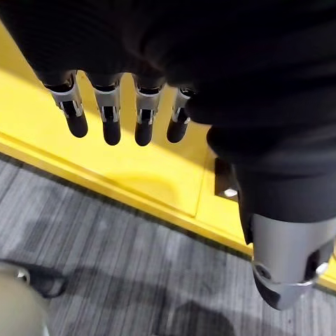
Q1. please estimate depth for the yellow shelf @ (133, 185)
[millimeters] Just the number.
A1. 418

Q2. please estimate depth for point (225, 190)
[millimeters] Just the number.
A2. 495

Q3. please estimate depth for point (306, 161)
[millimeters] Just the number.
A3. 65

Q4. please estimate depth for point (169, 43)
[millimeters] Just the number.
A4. 67

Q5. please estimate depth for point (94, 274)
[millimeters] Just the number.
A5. 514

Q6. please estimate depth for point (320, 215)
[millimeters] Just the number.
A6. 78

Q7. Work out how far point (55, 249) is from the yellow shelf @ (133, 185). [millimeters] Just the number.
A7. 278

